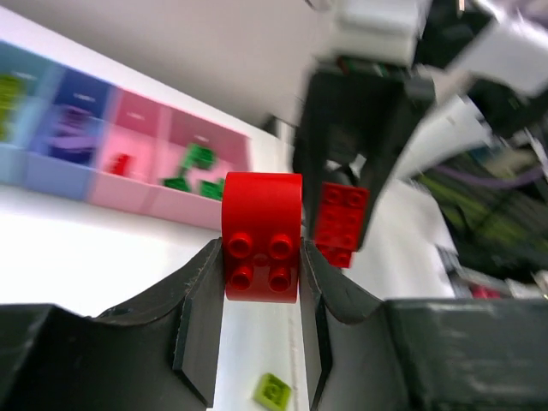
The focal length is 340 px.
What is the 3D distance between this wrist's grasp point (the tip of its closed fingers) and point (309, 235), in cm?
10.5

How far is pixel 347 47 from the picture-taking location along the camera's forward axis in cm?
20.5

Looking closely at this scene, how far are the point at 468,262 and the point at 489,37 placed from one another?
290.1 centimetres

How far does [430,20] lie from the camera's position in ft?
0.872

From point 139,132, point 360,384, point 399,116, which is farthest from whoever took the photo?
point 139,132

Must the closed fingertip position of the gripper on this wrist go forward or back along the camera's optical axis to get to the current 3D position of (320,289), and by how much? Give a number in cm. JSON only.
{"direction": "back", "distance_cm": 6.1}

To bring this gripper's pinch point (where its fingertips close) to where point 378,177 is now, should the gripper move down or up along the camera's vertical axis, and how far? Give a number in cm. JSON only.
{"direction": "up", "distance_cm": 3.8}

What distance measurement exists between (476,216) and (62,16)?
379.7 centimetres

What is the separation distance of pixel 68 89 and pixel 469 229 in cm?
338.2

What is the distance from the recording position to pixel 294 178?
0.462ft

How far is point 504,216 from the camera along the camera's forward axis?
3.968 m

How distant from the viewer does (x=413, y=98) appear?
20.6cm

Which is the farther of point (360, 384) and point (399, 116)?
point (399, 116)

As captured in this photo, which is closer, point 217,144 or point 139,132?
point 139,132

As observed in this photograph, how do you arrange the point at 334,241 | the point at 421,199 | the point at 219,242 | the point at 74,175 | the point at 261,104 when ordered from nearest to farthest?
1. the point at 219,242
2. the point at 334,241
3. the point at 74,175
4. the point at 261,104
5. the point at 421,199

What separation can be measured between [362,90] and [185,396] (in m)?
0.197

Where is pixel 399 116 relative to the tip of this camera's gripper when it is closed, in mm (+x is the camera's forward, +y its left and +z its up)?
(66, -85, 76)

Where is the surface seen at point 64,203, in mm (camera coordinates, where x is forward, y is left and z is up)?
(430, 275, 3)

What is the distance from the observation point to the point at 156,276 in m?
0.445

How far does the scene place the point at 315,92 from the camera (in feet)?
0.694

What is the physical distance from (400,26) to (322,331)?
180 mm

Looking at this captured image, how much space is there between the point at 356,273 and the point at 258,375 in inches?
11.91

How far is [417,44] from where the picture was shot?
0.274m

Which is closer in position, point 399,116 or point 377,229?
point 399,116

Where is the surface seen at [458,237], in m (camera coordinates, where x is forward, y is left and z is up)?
(2.934, -1.595, -0.280)

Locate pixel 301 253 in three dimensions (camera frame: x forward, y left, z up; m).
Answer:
(0.125, -0.009, -0.018)

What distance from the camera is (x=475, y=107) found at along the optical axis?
0.456 metres
